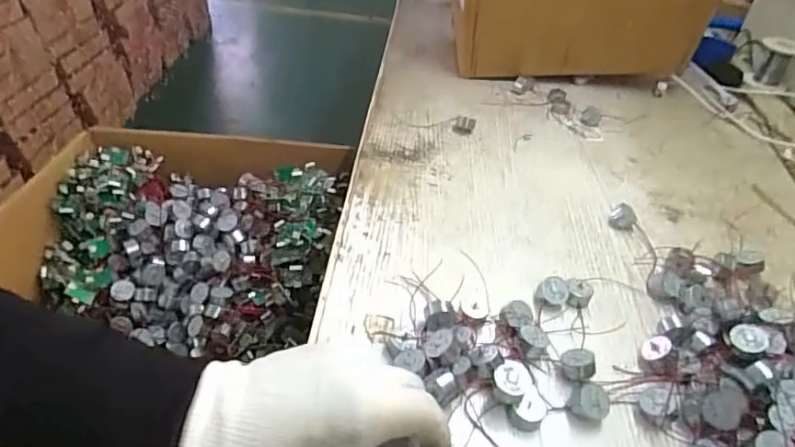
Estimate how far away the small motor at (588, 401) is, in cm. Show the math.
Opposite edges: (566, 404), (610, 404)
Real size ≈ 3.1 cm
Size in pixels = 610 - 566 = 44 px
Focal length ≈ 540 px
Depth = focal length · real size / size in pixels = 540 · 3.1 / 44 = 38.0 cm
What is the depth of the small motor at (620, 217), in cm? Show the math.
Opposite edges: (622, 202), (622, 232)
Real size ≈ 3.0 cm
Size in pixels = 232 - 202 = 30 px
Depth = focal length · real size / size in pixels = 540 · 3.0 / 30 = 54.0 cm
